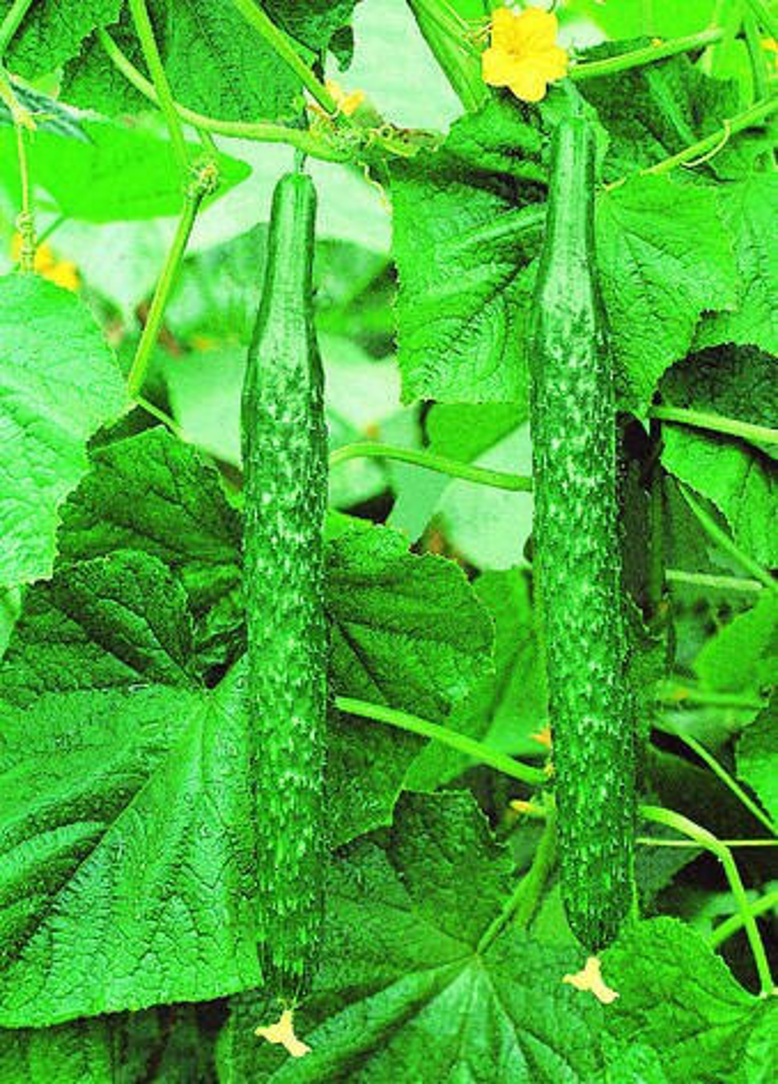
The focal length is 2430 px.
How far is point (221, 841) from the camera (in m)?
0.980
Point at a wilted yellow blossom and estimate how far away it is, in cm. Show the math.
Pixel: (49, 265)
Edges: (12, 242), (76, 283)
Size in the image = sqrt((76 - 12)^2 + (283 - 242)^2) = 76 px
Real size: about 4.1 cm
Depth = focal length * real size / size in the image = 2430 * 4.1 / 76 = 131.1 cm
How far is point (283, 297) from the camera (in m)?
0.916
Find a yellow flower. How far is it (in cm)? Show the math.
Pixel: (524, 53)
Edges: (522, 12), (526, 99)
Size in the image = sqrt((526 - 522)^2 + (99 - 12)^2) = 87 px
Real size: about 3.5 cm
Depth = focal length * real size / size in the image = 2430 * 3.5 / 87 = 97.8 cm
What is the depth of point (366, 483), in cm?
131.3
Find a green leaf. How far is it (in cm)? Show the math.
Pixel: (469, 256)
Edges: (450, 400), (489, 99)
Size in the image = sqrt((489 - 450)^2 + (400 - 99)^2) = 304 px
Real size: about 12.5 cm
Depth = focal length * real size / size in the image = 2430 * 12.5 / 304 = 99.9 cm
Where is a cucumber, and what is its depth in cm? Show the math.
Pixel: (579, 550)
Edges: (565, 122), (600, 949)
Size in the image = sqrt((600 - 565)^2 + (949 - 122)^2) = 828 px
Real size: about 30.9 cm
Depth = focal length * real size / size in the image = 2430 * 30.9 / 828 = 90.7 cm
